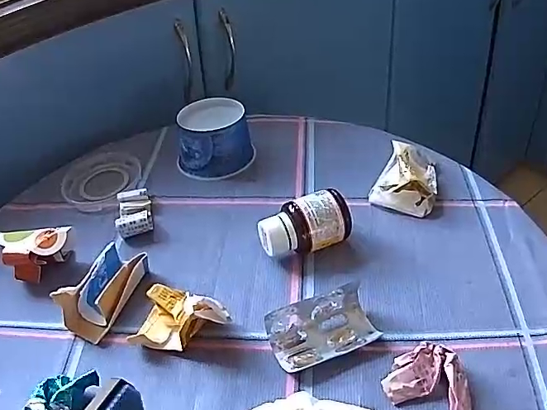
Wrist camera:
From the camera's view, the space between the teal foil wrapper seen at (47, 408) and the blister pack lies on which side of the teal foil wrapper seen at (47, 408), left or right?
right
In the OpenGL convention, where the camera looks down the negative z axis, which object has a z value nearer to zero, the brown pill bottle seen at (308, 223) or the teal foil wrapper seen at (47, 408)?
the teal foil wrapper
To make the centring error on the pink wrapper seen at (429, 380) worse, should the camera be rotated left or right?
left
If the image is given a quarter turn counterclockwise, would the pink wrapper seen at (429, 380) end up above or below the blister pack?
above
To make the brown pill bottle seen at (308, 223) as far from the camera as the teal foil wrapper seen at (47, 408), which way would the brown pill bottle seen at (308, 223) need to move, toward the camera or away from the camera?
toward the camera
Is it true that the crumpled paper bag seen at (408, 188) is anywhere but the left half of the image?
yes
